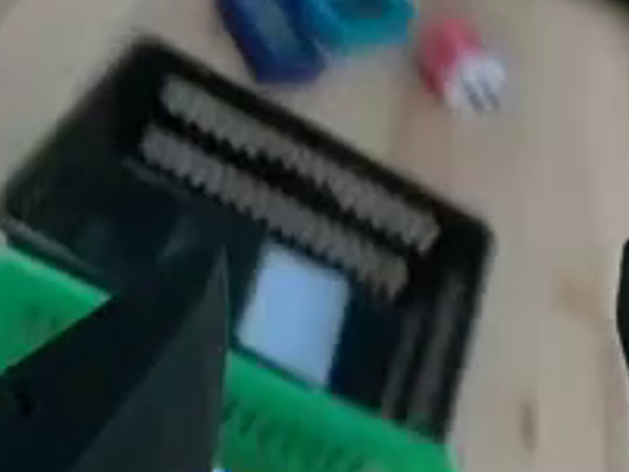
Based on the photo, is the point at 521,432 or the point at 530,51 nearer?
the point at 521,432

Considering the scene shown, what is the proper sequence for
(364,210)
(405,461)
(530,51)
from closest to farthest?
(405,461) < (364,210) < (530,51)

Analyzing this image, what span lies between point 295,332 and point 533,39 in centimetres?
31.6

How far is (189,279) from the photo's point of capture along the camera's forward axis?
0.096 m

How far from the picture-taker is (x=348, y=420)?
305 millimetres

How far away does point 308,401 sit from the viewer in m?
0.303

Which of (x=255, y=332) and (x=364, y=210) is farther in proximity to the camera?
(x=364, y=210)

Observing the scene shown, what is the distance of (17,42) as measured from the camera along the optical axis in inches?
16.86

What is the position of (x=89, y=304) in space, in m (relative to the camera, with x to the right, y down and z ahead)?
(-0.063, 0.019, 0.295)

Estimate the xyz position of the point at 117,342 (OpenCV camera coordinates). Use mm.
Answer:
(-15, 8, 82)

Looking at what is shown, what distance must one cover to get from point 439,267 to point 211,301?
1.008ft

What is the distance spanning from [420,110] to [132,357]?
445 millimetres

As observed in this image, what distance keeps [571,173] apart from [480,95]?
0.209 ft

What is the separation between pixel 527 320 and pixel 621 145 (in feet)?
0.561

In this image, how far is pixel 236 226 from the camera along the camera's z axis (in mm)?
407

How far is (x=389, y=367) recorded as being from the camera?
15.41 inches

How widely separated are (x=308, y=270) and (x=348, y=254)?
0.083 ft

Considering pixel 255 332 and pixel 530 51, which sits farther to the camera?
pixel 530 51

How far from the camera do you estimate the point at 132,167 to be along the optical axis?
403 millimetres

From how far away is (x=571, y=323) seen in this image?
0.459 metres

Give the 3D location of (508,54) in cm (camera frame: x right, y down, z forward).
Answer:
(11.3, -10.6, 58.4)

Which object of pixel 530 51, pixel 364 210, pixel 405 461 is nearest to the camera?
pixel 405 461

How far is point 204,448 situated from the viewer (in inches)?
3.82
